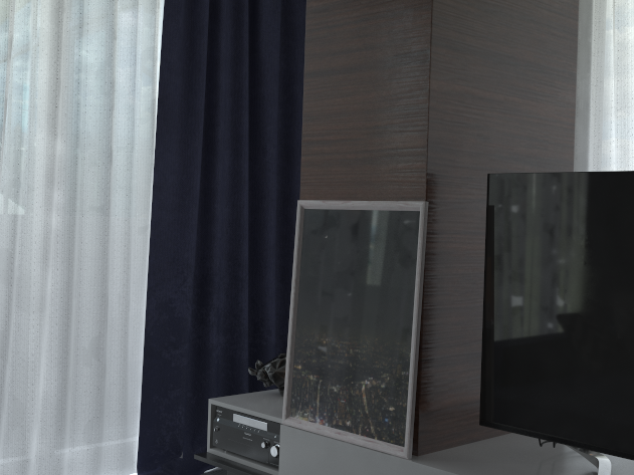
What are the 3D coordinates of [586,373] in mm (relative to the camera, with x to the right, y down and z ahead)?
(679, 342, 2289)

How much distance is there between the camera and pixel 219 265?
4.07 meters

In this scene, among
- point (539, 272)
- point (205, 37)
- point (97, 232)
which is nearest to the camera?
point (539, 272)

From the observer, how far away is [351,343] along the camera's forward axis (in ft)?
8.57

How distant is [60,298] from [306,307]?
1271 millimetres

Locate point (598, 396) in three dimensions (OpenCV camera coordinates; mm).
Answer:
(702, 396, 2267)

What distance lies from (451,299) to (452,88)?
1.97 ft

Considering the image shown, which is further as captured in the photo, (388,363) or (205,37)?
(205,37)

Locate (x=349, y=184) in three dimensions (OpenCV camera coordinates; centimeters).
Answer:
(10, -16, 266)

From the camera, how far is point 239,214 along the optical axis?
412 cm

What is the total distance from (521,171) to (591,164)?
1.03m

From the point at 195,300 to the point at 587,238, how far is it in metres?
2.18

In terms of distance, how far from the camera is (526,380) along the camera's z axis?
241cm

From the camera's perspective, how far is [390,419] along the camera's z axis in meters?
2.49

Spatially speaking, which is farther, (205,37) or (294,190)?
(294,190)

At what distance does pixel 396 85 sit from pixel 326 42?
0.33 meters

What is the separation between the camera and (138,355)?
3843 millimetres

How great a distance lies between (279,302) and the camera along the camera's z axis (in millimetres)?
4422

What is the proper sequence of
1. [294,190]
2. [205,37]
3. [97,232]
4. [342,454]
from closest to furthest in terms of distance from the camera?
[342,454], [97,232], [205,37], [294,190]

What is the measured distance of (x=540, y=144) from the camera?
2.87 meters

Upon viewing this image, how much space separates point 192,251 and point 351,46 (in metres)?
1.56

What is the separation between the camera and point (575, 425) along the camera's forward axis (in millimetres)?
2310

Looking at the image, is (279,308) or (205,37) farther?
(279,308)
